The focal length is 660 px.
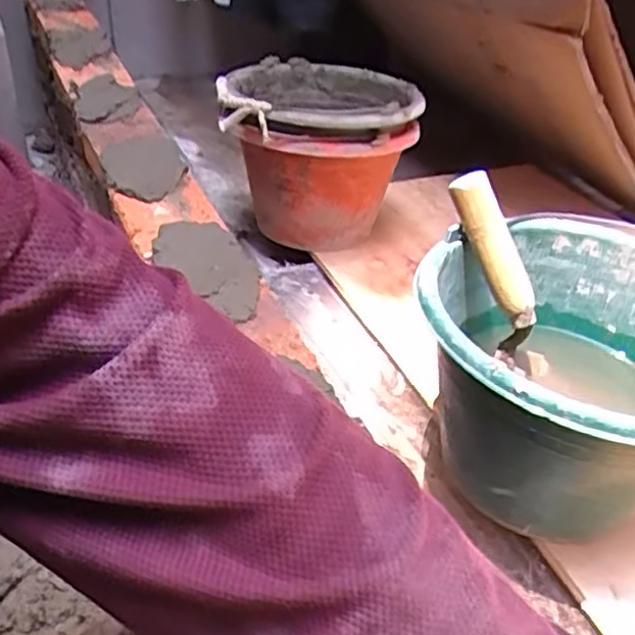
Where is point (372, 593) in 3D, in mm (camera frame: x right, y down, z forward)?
(16, 79, 188)

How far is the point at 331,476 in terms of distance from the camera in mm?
204

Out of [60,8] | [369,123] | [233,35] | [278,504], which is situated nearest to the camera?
[278,504]

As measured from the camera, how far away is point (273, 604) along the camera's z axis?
19.0 centimetres

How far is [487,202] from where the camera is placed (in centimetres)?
52.0

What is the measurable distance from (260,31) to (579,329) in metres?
0.854

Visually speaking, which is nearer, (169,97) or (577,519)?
(577,519)

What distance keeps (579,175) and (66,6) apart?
91.1 centimetres

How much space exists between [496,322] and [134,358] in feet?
1.534

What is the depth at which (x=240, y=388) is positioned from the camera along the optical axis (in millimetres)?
208

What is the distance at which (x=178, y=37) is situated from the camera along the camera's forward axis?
1.237 m

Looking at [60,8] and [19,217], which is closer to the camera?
[19,217]

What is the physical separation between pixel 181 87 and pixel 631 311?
0.990m

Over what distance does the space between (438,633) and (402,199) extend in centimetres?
88.2

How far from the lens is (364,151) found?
740 mm

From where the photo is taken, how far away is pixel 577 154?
1031 mm

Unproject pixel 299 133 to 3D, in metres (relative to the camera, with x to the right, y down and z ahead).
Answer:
(-0.019, -0.199, 0.714)

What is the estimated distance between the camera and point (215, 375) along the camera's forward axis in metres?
0.204

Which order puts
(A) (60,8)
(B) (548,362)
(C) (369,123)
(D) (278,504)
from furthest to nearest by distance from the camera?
(A) (60,8), (C) (369,123), (B) (548,362), (D) (278,504)

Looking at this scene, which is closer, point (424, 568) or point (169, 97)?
point (424, 568)

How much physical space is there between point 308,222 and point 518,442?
435 mm

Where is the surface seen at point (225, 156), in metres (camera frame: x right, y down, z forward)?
(-0.161, -0.279, 1.148)

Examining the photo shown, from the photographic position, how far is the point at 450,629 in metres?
0.192
